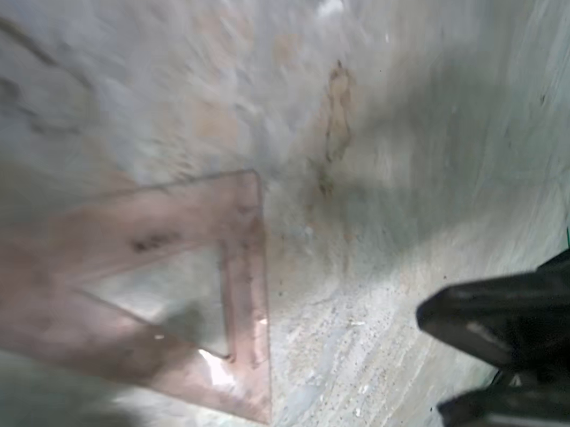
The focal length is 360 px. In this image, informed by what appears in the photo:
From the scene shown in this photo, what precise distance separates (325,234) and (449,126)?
3.98 inches

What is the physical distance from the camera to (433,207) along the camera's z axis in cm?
19.7

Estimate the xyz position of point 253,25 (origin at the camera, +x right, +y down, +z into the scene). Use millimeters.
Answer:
(-8, -45, 99)

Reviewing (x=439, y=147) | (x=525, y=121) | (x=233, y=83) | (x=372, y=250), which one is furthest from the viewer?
(x=525, y=121)

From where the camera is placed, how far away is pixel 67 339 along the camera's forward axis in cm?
7.7

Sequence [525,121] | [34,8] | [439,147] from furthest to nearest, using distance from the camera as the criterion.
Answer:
[525,121]
[439,147]
[34,8]

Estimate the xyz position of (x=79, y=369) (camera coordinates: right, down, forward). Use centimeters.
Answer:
(-4.8, 3.4, 7.9)

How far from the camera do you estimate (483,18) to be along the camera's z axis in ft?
0.644

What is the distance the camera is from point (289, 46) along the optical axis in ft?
0.358

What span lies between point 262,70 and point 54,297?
7.4 cm

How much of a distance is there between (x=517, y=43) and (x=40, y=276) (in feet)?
0.905

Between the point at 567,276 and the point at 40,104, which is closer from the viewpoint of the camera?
the point at 40,104

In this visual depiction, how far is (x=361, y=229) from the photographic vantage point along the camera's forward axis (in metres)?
0.152

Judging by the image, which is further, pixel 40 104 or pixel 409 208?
pixel 409 208

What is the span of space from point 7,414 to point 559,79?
0.412 m

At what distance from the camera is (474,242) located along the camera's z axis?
10.10 inches

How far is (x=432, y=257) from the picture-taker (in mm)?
209

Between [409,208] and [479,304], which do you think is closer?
[479,304]

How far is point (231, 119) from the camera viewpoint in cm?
9.9

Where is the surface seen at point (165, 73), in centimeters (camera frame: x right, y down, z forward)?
(-2.7, -2.9, 8.5)

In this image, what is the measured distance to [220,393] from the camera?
111 mm

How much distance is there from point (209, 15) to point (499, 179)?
0.246 m

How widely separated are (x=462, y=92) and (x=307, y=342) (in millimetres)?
145
